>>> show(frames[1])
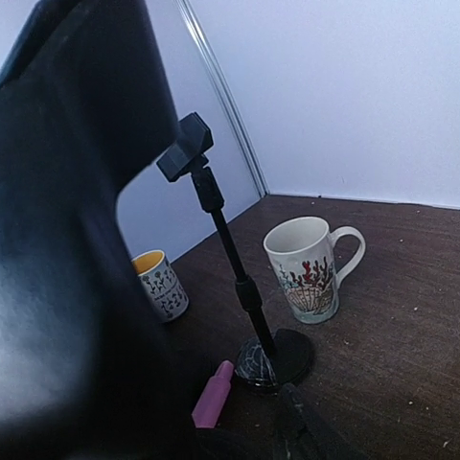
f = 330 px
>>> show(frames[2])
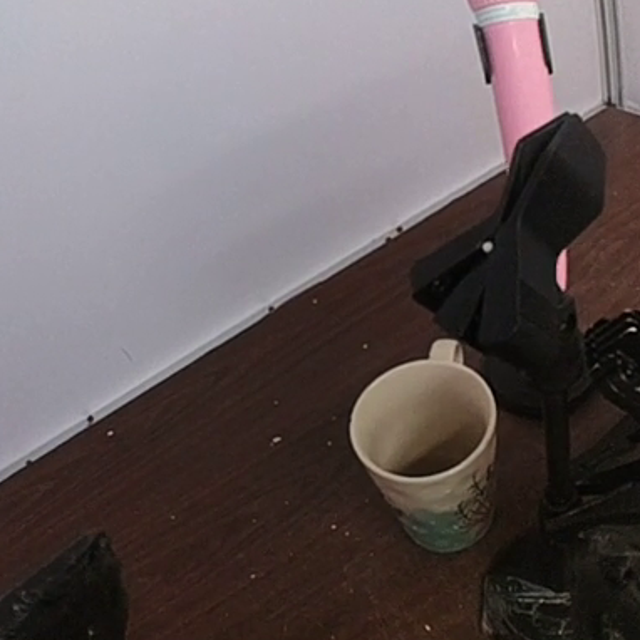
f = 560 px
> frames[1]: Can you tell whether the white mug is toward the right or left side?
right
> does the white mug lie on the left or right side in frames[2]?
right
